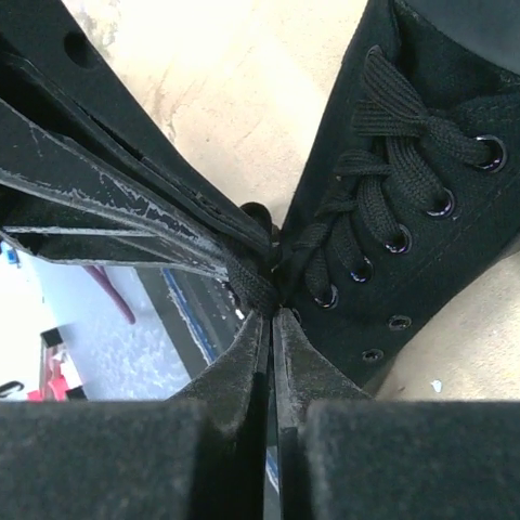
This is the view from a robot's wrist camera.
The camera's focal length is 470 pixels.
the shoe side-to-side offset	5.3 centimetres to the right
axial distance tip to the shoe	1.5 centimetres
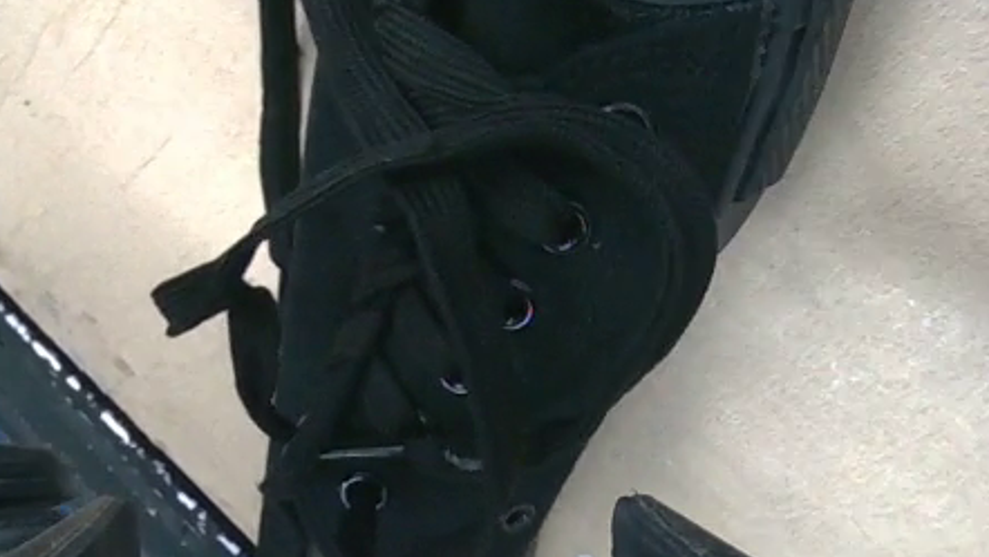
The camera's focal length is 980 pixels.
the shoe at [544, 124] side-to-side offset	2.6 centimetres to the right
axial distance tip to the shoe at [544, 124]	4.2 centimetres
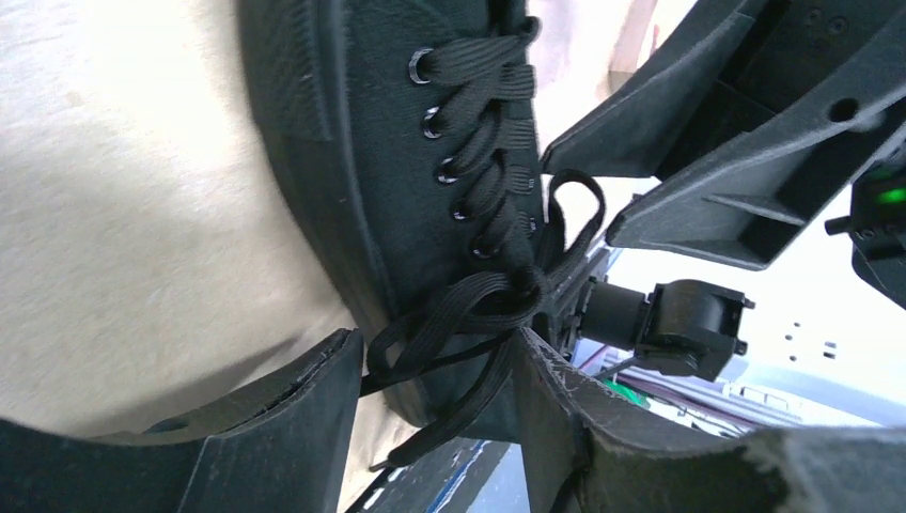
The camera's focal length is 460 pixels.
the shoe at [391, 80] side-to-side offset	0.8 centimetres to the left
axial distance tip to the shoe at [391, 80]	2.2 centimetres
